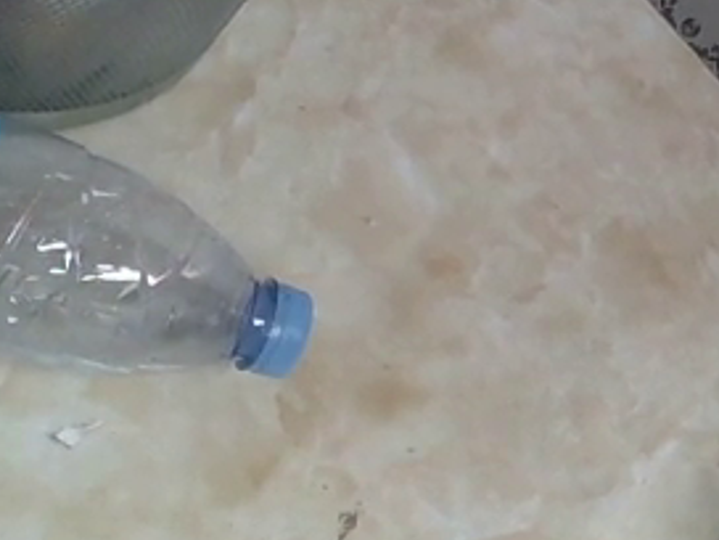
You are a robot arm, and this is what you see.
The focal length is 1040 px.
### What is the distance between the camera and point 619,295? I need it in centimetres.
approx. 49.6 centimetres

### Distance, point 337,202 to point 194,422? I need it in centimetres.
approx. 11.6 centimetres

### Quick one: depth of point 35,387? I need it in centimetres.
approx. 35.6 centimetres

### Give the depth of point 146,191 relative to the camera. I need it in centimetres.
approx. 33.8 centimetres

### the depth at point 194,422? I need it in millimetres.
approx. 375 millimetres

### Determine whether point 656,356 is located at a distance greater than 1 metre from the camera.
nope

